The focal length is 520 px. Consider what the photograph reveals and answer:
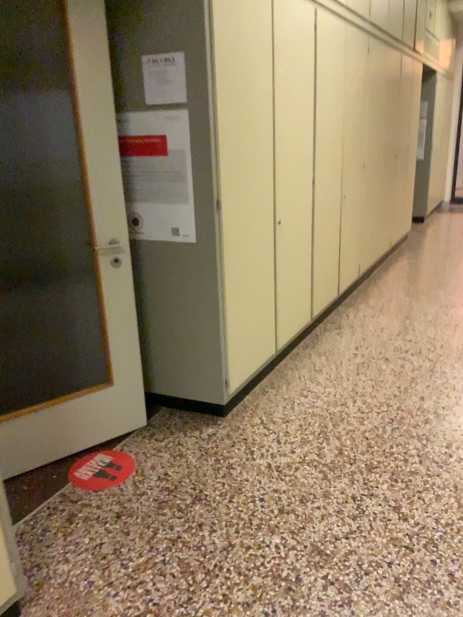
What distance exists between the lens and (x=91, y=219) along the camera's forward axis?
224cm

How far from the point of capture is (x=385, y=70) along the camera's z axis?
4.82m

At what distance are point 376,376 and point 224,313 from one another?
1118 millimetres

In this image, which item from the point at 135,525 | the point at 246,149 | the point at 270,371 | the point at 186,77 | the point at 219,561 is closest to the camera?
the point at 219,561

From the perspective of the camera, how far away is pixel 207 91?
7.27ft

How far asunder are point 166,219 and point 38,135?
0.76 metres

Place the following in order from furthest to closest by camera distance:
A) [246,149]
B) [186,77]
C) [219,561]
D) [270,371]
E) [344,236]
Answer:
[344,236] → [270,371] → [246,149] → [186,77] → [219,561]

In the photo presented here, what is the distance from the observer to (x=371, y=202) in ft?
16.1

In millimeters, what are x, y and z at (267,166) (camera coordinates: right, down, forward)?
(202, -734, 2793)

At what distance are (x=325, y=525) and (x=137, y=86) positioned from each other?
2002mm

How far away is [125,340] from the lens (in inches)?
98.7

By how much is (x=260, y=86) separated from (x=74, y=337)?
166 centimetres

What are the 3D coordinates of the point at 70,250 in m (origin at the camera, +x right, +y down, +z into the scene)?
(-0.83, -0.26, 2.66)

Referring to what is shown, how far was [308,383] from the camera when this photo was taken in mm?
3045

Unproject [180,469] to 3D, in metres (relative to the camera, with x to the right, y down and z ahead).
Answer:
(-0.22, 0.76, 2.32)

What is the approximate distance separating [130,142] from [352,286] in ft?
9.50

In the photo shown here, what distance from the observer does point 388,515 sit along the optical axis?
6.59 ft

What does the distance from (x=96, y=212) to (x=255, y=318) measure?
110 cm

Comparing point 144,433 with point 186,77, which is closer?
point 186,77

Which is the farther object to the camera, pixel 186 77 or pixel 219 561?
pixel 186 77

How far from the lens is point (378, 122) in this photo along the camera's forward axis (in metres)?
4.86

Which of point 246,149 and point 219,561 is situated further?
point 246,149

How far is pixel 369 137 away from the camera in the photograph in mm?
4621
